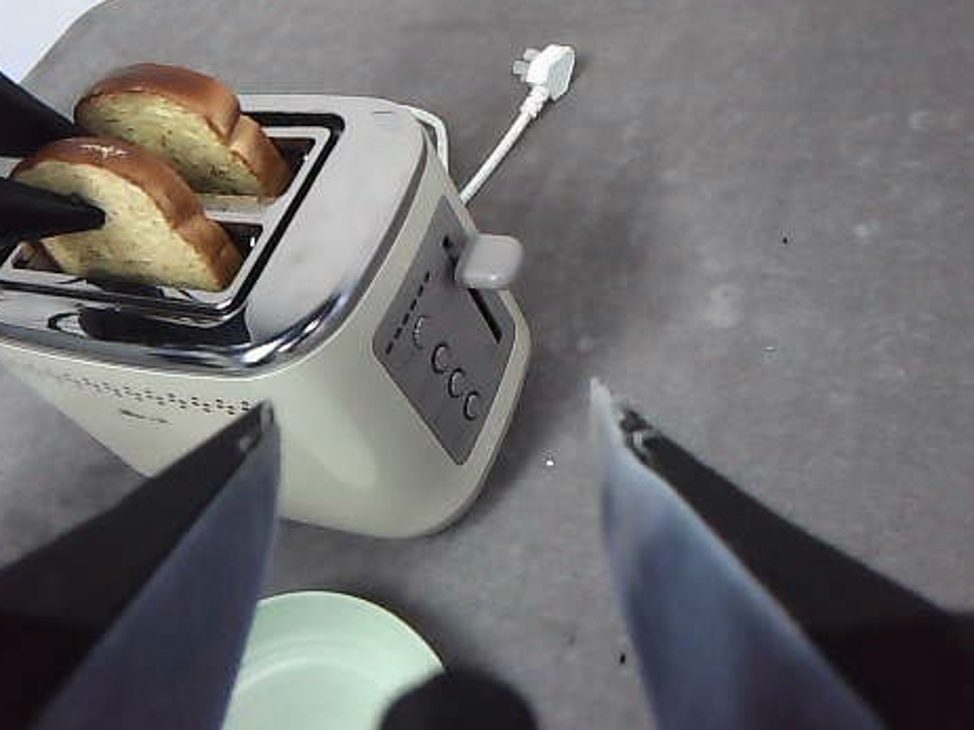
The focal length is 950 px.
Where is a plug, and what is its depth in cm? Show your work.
Position in the image: (548, 68)
Edge pixels: (526, 49), (570, 79)
Apparent size = √((570 − 526)² + (79 − 49)²) = 53 px
True size ≈ 3.8 cm
Depth = focal length × true size ÷ apparent size = 950 × 3.8 ÷ 53 = 68.1 cm
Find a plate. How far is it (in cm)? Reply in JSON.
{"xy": [329, 657], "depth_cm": 46.2}
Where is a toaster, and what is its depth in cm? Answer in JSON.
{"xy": [367, 318], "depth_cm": 38.3}
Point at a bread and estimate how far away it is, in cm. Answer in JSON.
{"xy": [156, 236], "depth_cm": 41.0}
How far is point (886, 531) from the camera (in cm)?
41.3
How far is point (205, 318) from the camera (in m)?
0.388
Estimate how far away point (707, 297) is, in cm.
52.5
